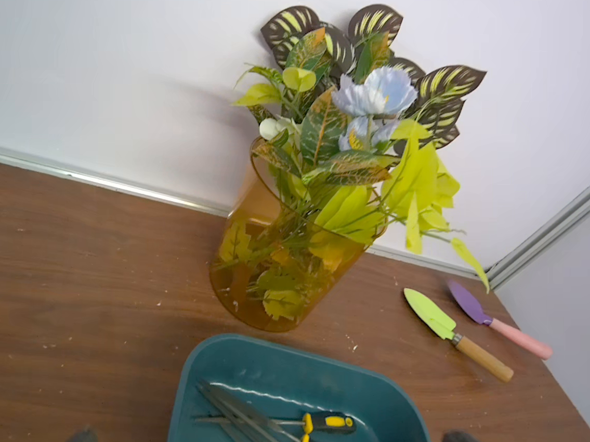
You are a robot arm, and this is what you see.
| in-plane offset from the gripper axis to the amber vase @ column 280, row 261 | Right: 1.7cm / down: 10.3cm |
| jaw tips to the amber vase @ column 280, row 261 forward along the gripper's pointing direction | 26.6cm |
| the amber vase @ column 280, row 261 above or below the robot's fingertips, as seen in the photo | Above |
